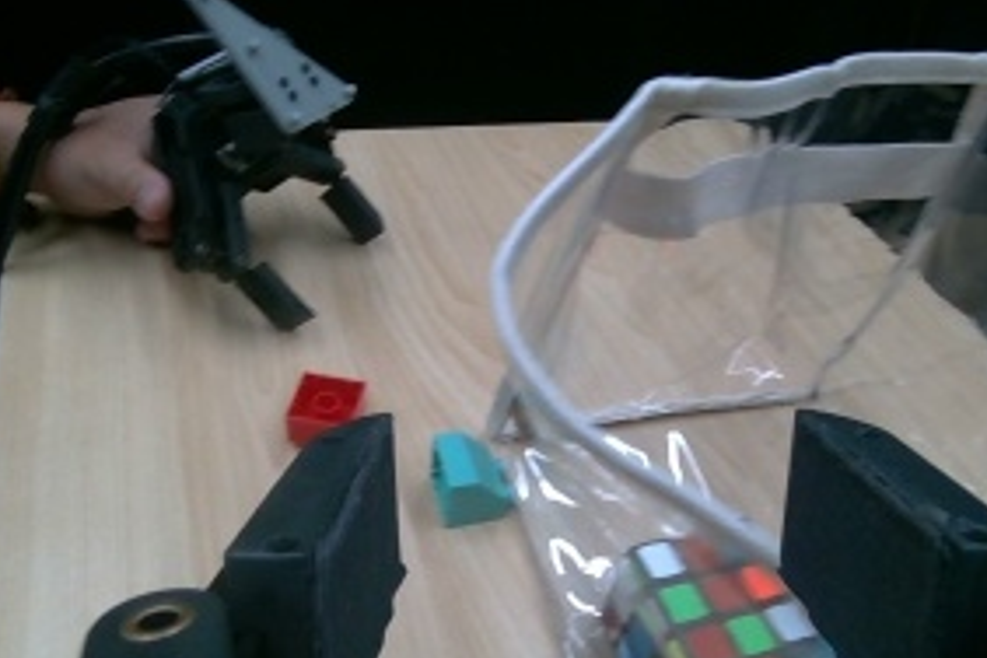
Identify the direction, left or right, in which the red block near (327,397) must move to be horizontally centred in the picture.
right
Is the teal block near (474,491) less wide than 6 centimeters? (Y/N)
Y
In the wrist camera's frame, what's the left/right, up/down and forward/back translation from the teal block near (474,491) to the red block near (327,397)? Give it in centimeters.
left: 7.3; up: 4.3; forward: 3.0
